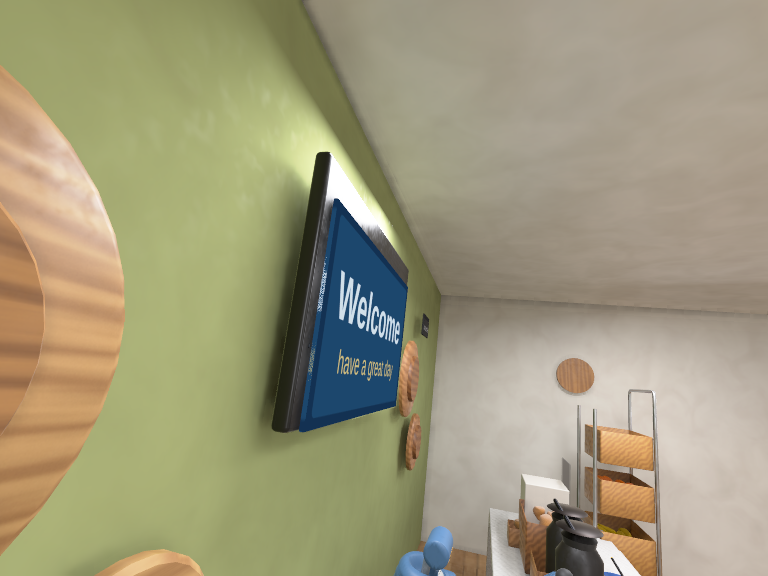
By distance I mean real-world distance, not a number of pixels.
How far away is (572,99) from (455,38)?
1.897 feet

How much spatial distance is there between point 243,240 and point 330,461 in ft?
3.875

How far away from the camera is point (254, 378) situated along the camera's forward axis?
3.748ft

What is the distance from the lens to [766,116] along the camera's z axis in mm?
1553

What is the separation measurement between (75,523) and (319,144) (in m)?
1.288

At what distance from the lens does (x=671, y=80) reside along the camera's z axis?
1433 millimetres

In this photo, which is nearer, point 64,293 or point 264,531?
point 64,293

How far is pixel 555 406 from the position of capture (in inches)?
194.80

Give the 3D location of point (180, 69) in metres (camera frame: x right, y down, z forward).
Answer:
(-0.432, -0.463, 0.814)

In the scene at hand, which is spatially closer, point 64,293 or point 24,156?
point 24,156

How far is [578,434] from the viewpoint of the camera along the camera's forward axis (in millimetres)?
4367

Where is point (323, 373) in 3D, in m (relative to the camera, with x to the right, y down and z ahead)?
(-0.199, 0.281, 1.262)

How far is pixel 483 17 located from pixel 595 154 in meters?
1.009

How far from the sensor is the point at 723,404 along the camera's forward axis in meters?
4.526

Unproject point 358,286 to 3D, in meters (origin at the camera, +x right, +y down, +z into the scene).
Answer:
(-0.103, -0.006, 1.555)

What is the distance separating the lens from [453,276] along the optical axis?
4.547m

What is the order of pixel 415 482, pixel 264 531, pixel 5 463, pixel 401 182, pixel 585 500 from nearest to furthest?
pixel 5 463
pixel 264 531
pixel 401 182
pixel 415 482
pixel 585 500

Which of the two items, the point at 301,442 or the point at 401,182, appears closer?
the point at 301,442

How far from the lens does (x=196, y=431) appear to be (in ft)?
3.020

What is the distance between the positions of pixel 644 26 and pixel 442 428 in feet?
15.874

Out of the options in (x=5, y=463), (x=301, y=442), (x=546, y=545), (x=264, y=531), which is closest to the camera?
(x=5, y=463)

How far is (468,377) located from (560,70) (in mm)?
4384

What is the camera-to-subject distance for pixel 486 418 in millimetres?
5113
